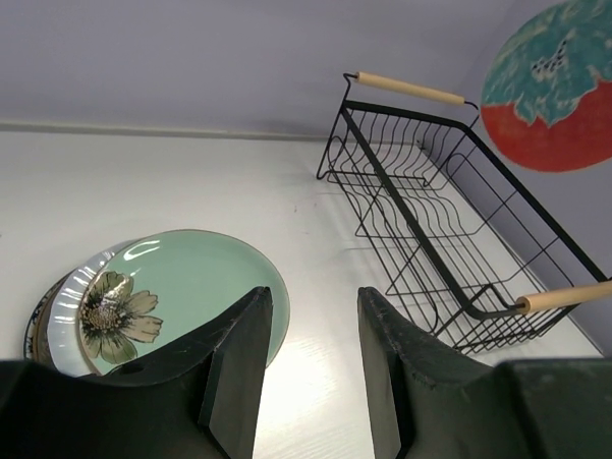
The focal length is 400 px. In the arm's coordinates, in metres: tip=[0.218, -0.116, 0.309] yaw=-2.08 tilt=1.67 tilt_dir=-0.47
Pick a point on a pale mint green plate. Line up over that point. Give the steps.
Pale mint green plate: at (187, 290)
Where the gripper would land: below the image
Gap right in the image ~ -0.056 m
Gap up in the image ~ 0.174 m
Image right, in the arm's axes = (cos(yaw), sin(yaw)) = (cos(-2.08), sin(-2.08)) = (-0.487, -0.873)
Image up, in the arm's axes = (-sin(yaw), cos(yaw)) = (0.873, -0.487)
Move = gap right * image right + gap up * image up = -0.056 * (-0.487, -0.873) + 0.174 * (0.873, -0.487) = (0.179, -0.036) m
New position = tip + move = (0.218, -0.116) + (0.179, -0.036) = (0.397, -0.152) m
Length of the move = sqrt(0.179**2 + (-0.036)**2) = 0.183 m
Lined up before the move (within 0.02 m)? 0.183 >= 0.02, so no
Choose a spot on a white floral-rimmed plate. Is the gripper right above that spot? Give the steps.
White floral-rimmed plate: at (64, 328)
Where the gripper would land: below the image
Gap right in the image ~ -0.148 m
Gap up in the image ~ 0.104 m
Image right, in the arm's axes = (cos(yaw), sin(yaw)) = (cos(-2.08), sin(-2.08)) = (-0.487, -0.873)
Image up, in the arm's axes = (-sin(yaw), cos(yaw)) = (0.873, -0.487)
Move = gap right * image right + gap up * image up = -0.148 * (-0.487, -0.873) + 0.104 * (0.873, -0.487) = (0.163, 0.079) m
New position = tip + move = (0.218, -0.116) + (0.163, 0.079) = (0.381, -0.037) m
Length of the move = sqrt(0.163**2 + 0.079**2) = 0.181 m
Lined up (within 0.02 m)? 0.181 >= 0.02, so no
